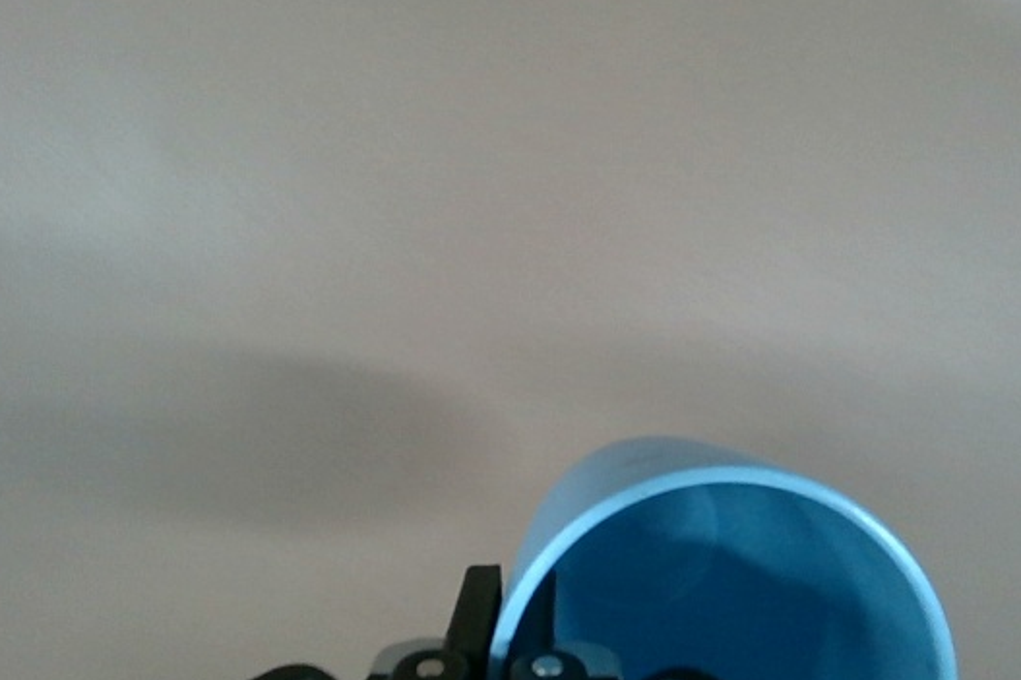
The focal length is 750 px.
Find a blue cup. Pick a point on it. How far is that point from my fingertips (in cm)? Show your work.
Where the fingertips would meet: pixel (507, 640), depth: about 16.4 cm
Blue cup: pixel (710, 560), depth: about 22.6 cm
Forward = object depth - fingertip depth = 22.6 - 16.4 = 6.2 cm
Right of the fingertips: about 5.7 cm
Down from the fingertips: about -0.1 cm
Straight-line distance = sqrt(forward^2 + right^2 + down^2) = sqrt(6.2^2 + 5.7^2 + (-0.1)^2) = 8.4 cm
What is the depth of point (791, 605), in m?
0.188
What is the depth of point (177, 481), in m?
0.318
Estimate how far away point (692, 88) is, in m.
0.330
